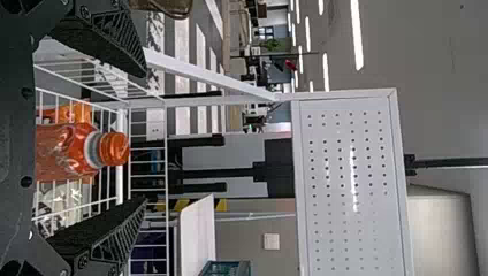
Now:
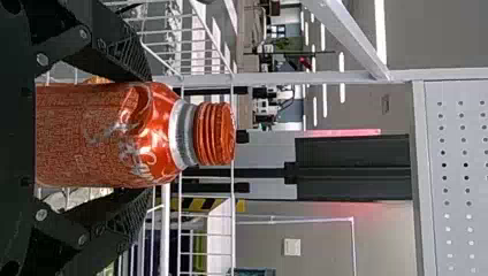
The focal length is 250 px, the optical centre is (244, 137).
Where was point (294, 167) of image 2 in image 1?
[261, 166]
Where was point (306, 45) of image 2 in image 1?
[294, 46]
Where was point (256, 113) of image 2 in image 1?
[245, 114]
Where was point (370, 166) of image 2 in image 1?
hidden
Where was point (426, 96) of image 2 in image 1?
[301, 111]
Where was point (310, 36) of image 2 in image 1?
[297, 37]
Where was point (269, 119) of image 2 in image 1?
[260, 120]
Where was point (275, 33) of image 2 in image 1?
[263, 35]
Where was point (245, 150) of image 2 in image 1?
[226, 151]
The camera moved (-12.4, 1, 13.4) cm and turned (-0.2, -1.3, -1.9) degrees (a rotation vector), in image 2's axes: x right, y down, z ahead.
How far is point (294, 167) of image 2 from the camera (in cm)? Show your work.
Match in image 1: (261, 166)
Lens distortion: small
With the camera's turn undone = (261, 166) rotated by (0.2, 1.3, 1.9) degrees = (266, 166)
Disparity in x = 266 − 294 = -28 px
Pixels from centre = 266 − 244 = 22 px
Depth = (focal length × move right − pixels from centre × move ahead) / disparity = (250 × (-12.4) − 22 × 13.4) / (-28) = (-3100 − 294.8) / (-28) = -3394.8 / (-28) = 121.2 cm
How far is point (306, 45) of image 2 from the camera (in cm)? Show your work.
Match in image 1: (294, 46)
Lens distortion: small
With the camera's turn undone = (294, 46) rotated by (0.2, 1.3, 1.9) degrees = (303, 46)
Disparity in x = 303 − 306 = -3 px, too small to triangulate
Depth ≈ 765.7 cm
